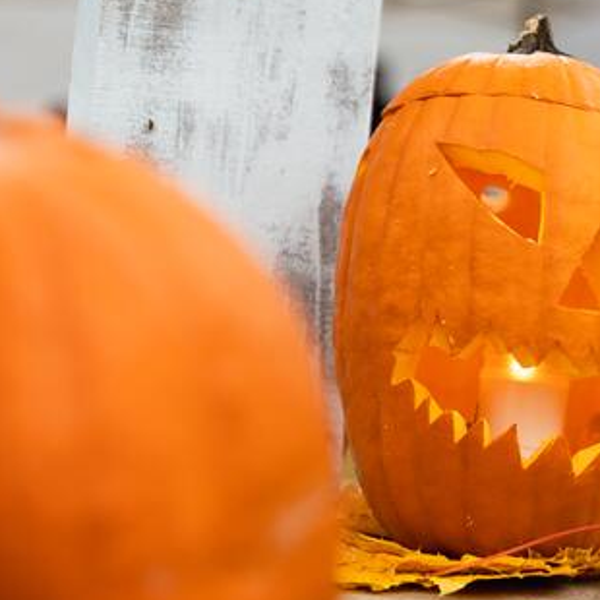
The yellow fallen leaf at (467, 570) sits 1.43 meters from the camera.
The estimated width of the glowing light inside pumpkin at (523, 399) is 0.05 meters.
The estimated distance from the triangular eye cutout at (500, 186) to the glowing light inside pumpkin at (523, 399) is 0.16 meters.
